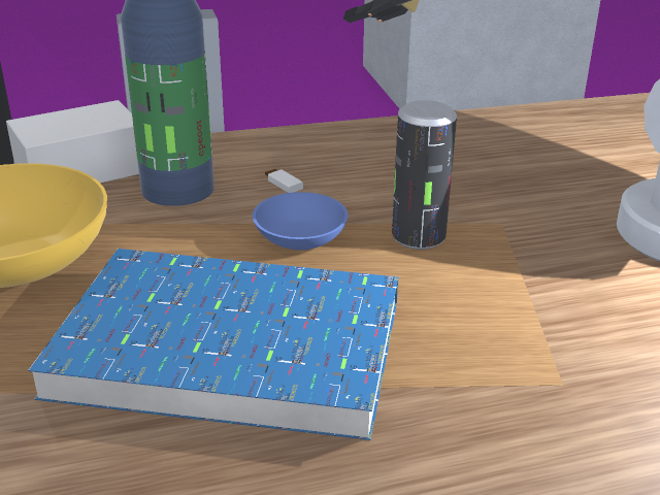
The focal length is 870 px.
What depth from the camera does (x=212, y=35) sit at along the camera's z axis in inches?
103.87

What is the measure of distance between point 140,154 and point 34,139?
111 millimetres

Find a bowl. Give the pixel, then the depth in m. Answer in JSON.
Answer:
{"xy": [13, 223], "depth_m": 0.848}

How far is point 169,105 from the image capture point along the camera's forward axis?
2.764 feet

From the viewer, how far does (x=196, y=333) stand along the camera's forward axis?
67.1 cm

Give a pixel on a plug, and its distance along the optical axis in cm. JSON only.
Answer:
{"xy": [284, 180], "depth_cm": 93.0}

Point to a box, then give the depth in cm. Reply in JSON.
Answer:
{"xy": [78, 140], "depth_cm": 90.6}

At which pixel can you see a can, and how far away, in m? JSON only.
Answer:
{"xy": [423, 173], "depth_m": 0.784}

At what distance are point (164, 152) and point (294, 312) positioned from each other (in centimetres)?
26.4

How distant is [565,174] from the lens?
970mm

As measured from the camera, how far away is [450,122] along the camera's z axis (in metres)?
0.77

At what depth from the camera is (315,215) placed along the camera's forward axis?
866 millimetres

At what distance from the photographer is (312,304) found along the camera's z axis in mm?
704

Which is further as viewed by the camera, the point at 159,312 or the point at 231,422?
the point at 159,312

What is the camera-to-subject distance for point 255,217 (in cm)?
82.7

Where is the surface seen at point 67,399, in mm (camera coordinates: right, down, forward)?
(-191, 111, 644)

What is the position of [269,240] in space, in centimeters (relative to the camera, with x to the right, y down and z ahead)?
(-5.6, -0.6, 81.9)

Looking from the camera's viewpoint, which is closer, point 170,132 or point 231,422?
point 231,422

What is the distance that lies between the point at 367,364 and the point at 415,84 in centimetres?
234.9

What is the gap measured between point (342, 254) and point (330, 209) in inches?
2.28
